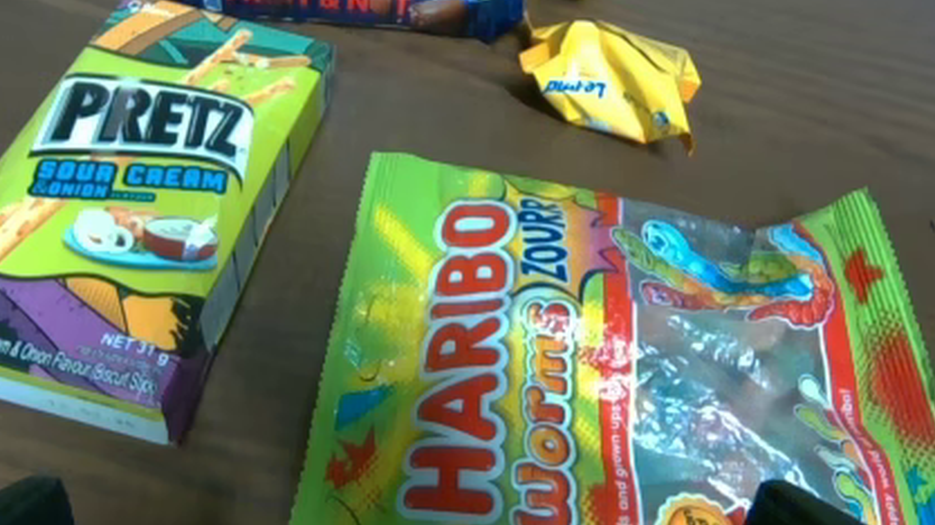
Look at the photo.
To reach the Glico pretzel-stick box at column 61, row 308, the yellow packet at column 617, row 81 would have to move horizontally in the image, toward the left.
The way the yellow packet must go, vertically in the frame, to land at the Glico pretzel-stick box at column 61, row 308 is down.
In distance from the camera, the yellow packet compared with the Glico pretzel-stick box at column 61, row 308 is farther.
